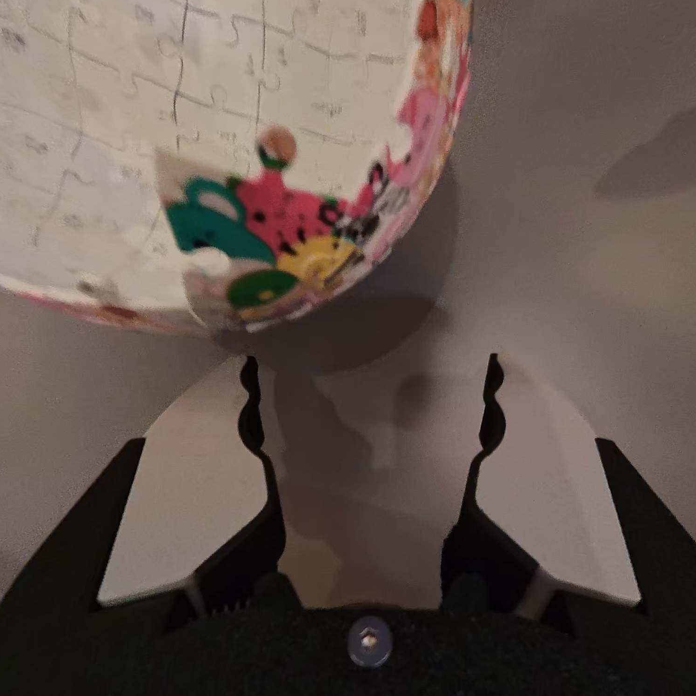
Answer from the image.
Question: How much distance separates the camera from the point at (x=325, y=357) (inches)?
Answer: roughly 6.9 in

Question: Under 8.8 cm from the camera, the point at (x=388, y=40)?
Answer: yes

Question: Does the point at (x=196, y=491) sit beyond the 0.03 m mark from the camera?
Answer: yes

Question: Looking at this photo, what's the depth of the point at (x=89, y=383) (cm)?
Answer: roughly 18.2 cm

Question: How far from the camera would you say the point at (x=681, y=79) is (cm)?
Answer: roughly 14.8 cm

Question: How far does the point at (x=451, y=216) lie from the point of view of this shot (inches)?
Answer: roughly 6.4 in

